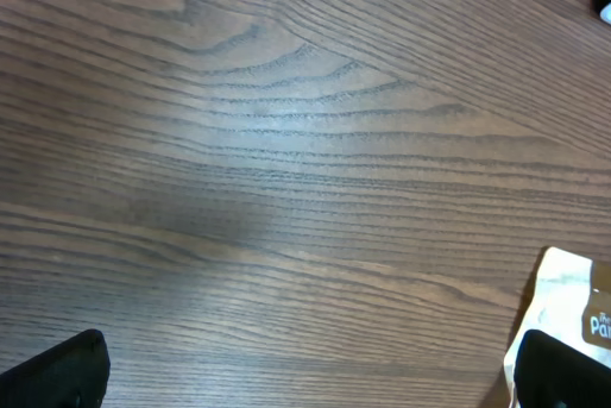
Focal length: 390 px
1. Does the packet lie on the left-hand or right-hand side of the gripper?
right
2. Along the approach direction, how far must the gripper still advance to reach the packet? (in cm)
20.6 cm
